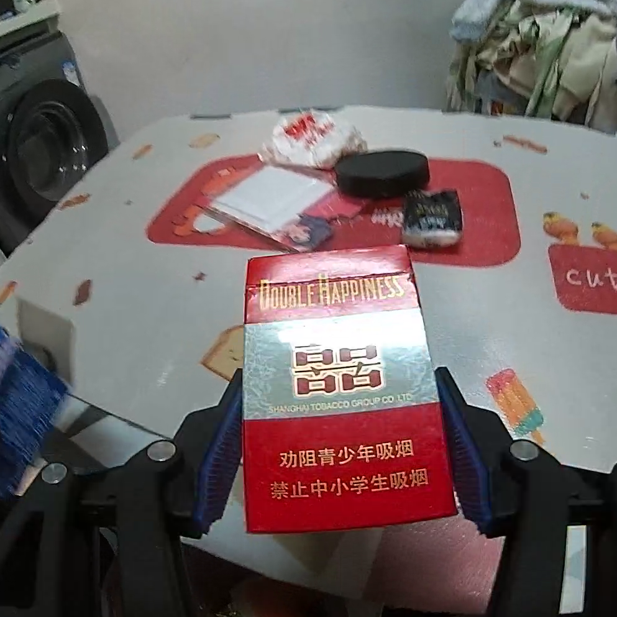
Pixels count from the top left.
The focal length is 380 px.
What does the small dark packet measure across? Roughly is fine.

~0.05 meters.

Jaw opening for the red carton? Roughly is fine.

~0.05 meters.

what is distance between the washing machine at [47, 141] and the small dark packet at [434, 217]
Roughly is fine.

~1.29 meters.

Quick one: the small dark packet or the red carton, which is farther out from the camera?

The small dark packet.

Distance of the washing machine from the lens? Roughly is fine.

~0.92 meters.

